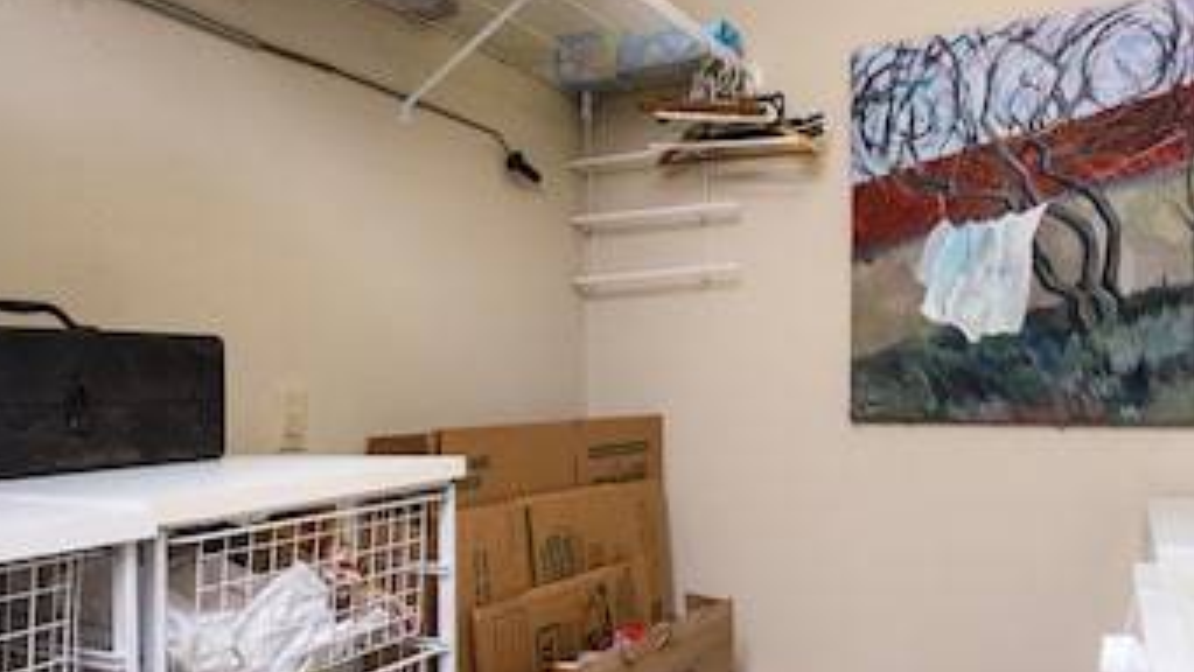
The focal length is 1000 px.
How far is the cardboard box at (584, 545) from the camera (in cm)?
226.6
